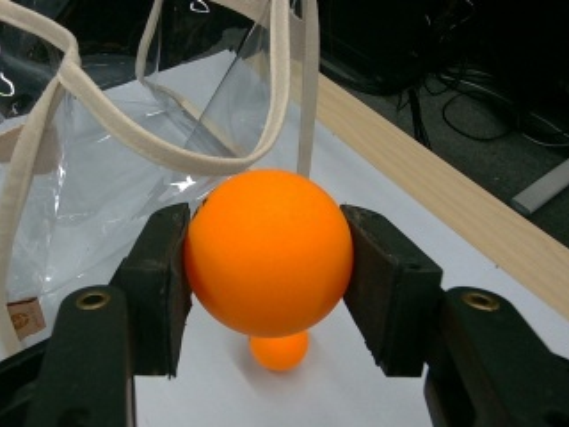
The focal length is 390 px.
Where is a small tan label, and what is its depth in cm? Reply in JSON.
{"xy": [24, 310], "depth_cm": 23.8}
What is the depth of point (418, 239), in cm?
34.0
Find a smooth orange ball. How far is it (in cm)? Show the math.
Location: (278, 353)
Endpoints: (254, 355), (307, 350)
Apparent span = sqrt((307 - 254)^2 + (355 - 350)^2) = 53 px
True span ≈ 3.5 cm
Depth = focal length * true span / apparent span = 390 * 3.5 / 53 = 25.8 cm
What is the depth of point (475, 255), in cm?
33.2
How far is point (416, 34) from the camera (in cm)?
142.9
